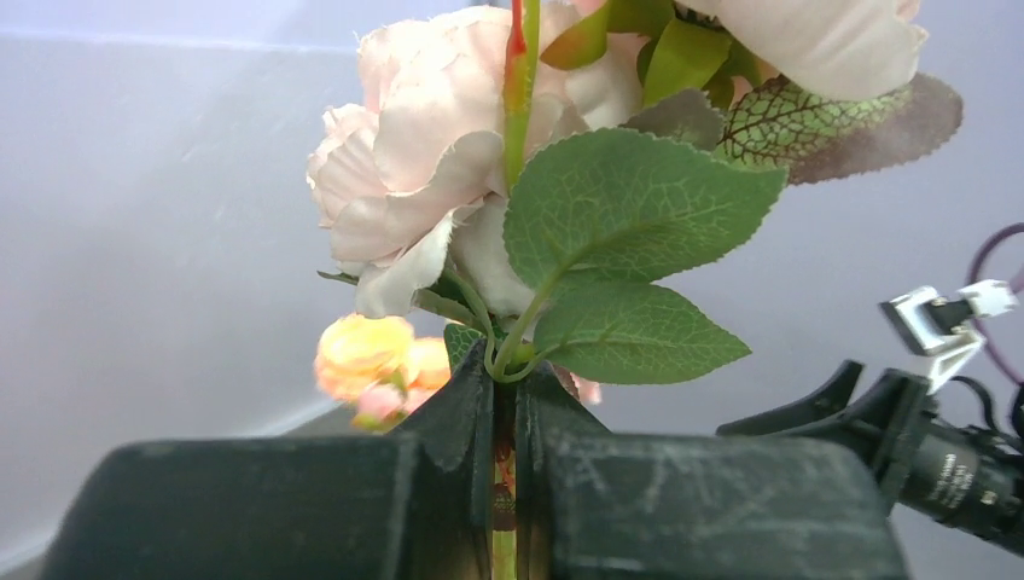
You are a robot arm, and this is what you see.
<question>Give me the signed offset of the leaf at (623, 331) from the camera along each of the axes x right, y up, z forward, in centimeters.</question>
<answer>(2.2, -0.7, 10.0)</answer>
